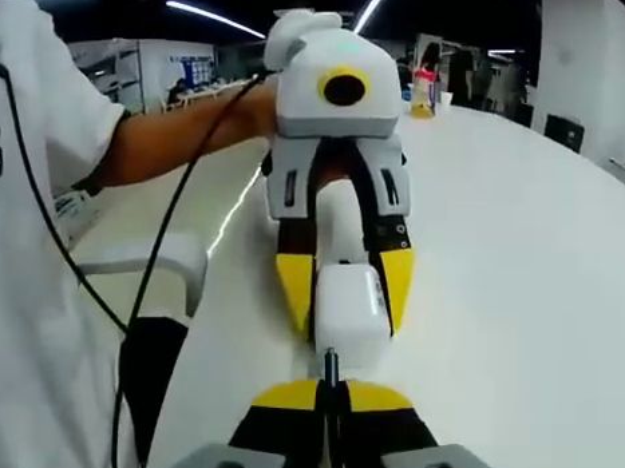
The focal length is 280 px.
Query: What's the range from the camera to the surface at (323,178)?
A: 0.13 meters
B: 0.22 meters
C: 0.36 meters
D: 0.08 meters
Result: B
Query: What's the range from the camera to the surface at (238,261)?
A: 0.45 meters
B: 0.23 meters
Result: B
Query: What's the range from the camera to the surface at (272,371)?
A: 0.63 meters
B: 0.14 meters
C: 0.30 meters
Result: B
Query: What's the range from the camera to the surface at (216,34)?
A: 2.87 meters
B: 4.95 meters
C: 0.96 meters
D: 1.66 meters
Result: B
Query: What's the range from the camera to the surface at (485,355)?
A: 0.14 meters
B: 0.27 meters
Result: A
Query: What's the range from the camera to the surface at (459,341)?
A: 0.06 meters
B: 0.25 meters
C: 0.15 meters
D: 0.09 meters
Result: C
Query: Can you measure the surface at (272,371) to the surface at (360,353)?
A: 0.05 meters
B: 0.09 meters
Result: A
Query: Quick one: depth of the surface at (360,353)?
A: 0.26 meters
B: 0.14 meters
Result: B
